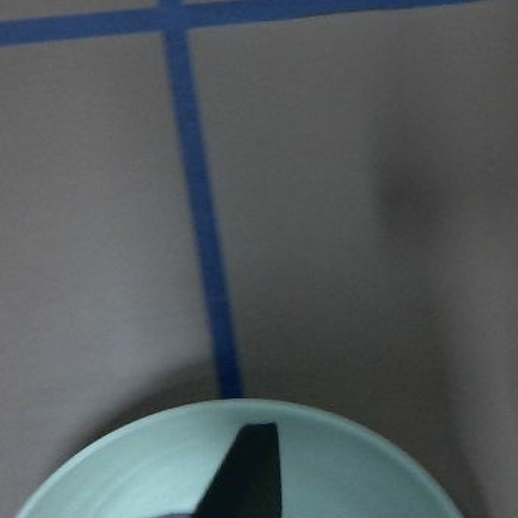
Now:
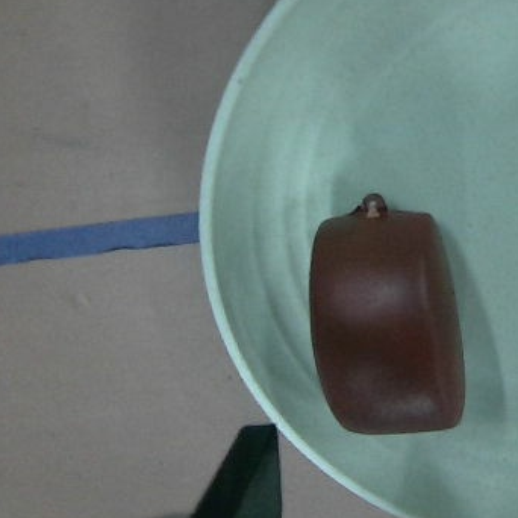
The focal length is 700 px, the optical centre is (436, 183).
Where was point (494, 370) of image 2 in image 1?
out of view
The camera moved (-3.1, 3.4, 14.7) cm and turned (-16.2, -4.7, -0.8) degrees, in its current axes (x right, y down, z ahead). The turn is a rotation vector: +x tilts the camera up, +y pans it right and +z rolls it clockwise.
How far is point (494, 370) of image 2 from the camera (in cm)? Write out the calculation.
Match in image 1: out of view, so can't triangulate
Depth by eye ≈ 21.7 cm
